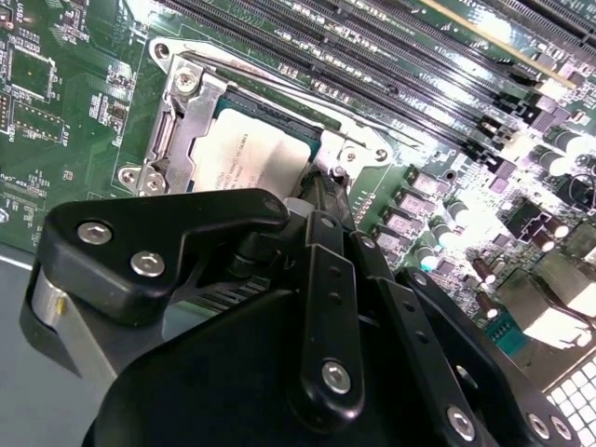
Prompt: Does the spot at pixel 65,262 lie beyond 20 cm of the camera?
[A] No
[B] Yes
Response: A

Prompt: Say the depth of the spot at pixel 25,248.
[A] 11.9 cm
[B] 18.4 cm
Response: B

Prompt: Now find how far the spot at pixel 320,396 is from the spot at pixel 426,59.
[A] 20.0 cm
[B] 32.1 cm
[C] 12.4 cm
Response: C

